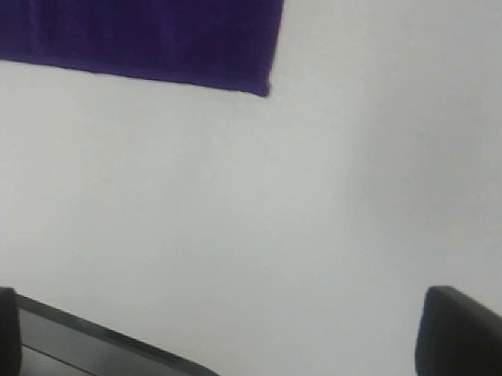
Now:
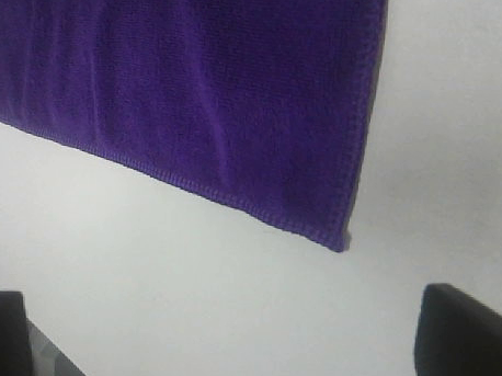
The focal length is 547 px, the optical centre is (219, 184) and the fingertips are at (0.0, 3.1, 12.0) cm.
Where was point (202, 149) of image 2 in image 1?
[148, 42]
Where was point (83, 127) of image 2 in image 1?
[15, 39]
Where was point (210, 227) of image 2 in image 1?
[156, 101]
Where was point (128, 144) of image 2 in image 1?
[70, 47]
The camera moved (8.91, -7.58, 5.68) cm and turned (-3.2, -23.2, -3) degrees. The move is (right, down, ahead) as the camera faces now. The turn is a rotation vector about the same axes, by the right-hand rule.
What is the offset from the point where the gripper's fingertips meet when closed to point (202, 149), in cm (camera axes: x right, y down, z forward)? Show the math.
Same point in image 1: (148, 42)
Lens distortion: small
Corrected for the turn = (148, 42) rotated by (3.2, 23.2, 3) degrees = (383, 5)
Shift in x = 383 - 202 = 181 px
Pixels from centre = 383 - 219 = 164 px
Depth = (focal length * move right - pixels from centre * move ahead) / shift = (547 * 8.91 - 164 * 5.68) / 181 = (4873.77 - 931.52) / 181 = 3942.25 / 181 = 21.8 cm
Right of the camera = (x - centre x) * depth / focal length = (202 - 219) * 21.8 / 547 = -0.7 cm
Down from the camera = (y - centre y) * depth / focal length = (149 - 184) * 21.8 / 547 = -1.4 cm
From the fingertips = (right, down, depth) - fingertips = (-0.7, -1.4, 21.8) - (0.0, 3.1, 12.0) = (-0.7, -4.5, 9.8) cm
Would closing now pinch that exact spot? no
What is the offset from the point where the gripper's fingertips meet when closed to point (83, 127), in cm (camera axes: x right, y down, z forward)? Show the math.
Same point in image 1: (15, 39)
Lens distortion: small
Corrected for the turn = (15, 39) rotated by (3.2, 23.2, 3) degrees = (252, 11)
Shift in x = 252 - 83 = 169 px
Pixels from centre = 252 - 219 = 33 px
Depth = (focal length * move right - pixels from centre * move ahead) / shift = (547 * 8.91 - 33 * 5.68) / 169 = (4873.77 - 187.44) / 169 = 4686.33 / 169 = 27.7 cm
Right of the camera = (x - centre x) * depth / focal length = (83 - 219) * 27.7 / 547 = -6.9 cm
Down from the camera = (y - centre y) * depth / focal length = (127 - 184) * 27.7 / 547 = -2.9 cm
From the fingertips = (right, down, depth) - fingertips = (-6.9, -2.9, 27.7) - (0.0, 3.1, 12.0) = (-6.9, -6.0, 15.7) cm
Would closing now pinch that exact spot? no
